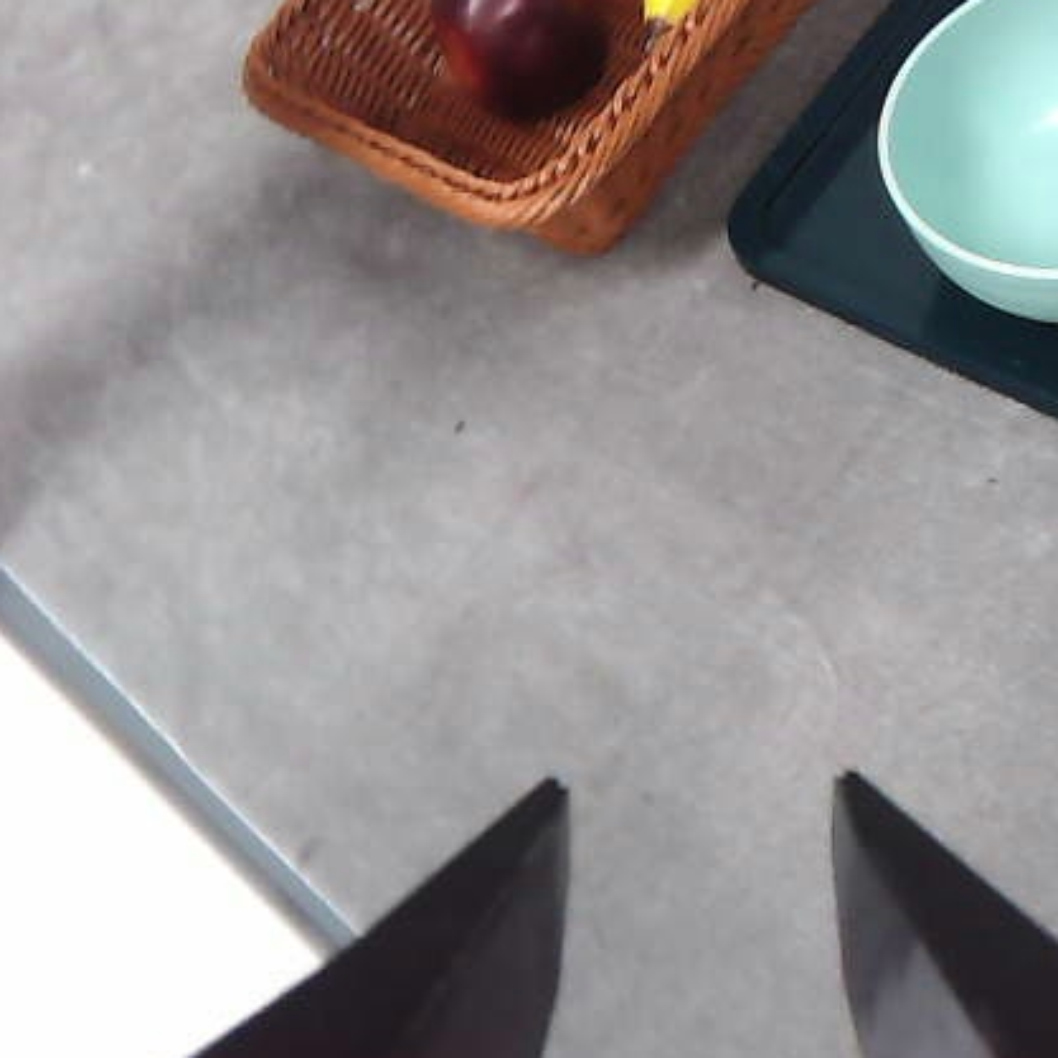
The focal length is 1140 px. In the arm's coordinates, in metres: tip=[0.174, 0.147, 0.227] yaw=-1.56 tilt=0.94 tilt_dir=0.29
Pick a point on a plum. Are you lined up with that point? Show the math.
Plum: pixel (513, 19)
Where the gripper would land if lowered straight down: (980, 1039)
Offset right in the picture ≈ -0.123 m
Offset up in the picture ≈ 0.353 m
Picture right, in the arm's axes = (cos(yaw), sin(yaw)) = (cos(-1.56), sin(-1.56)) = (0.011, -1.000)
Picture up, in the arm's axes = (-sin(yaw), cos(yaw)) = (1.000, 0.011)
Move = offset right × picture right + offset up × picture up = -0.123 × (0.011, -1.000) + 0.353 × (1.000, 0.011) = (0.352, 0.127) m
New position = tip + move = (0.174, 0.147) + (0.352, 0.127) = (0.526, 0.274) m
Length of the move = √(0.352² + 0.127²) = 0.374 m
Lined up (within 0.02 m)? 0.374 ≥ 0.02, so no
